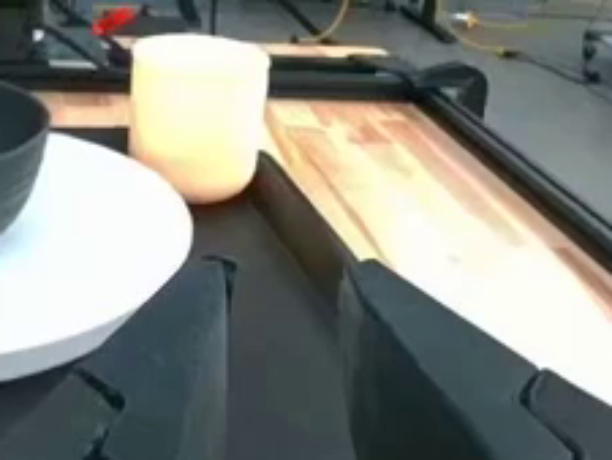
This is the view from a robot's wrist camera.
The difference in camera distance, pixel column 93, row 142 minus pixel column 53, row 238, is 130 mm.
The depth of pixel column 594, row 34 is 3802 mm.
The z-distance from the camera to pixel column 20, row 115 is 453 mm.
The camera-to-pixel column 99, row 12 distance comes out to 738 mm.
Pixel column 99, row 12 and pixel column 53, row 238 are 331 mm apart.
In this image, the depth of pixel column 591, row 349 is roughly 466 mm.
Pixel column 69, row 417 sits 67 mm from the camera.
